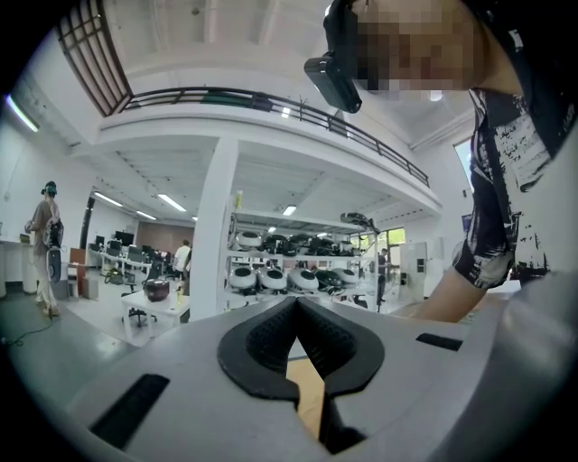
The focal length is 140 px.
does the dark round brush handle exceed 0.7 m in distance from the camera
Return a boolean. No dark round brush handle in this image
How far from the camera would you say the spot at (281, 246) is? 1.40 m
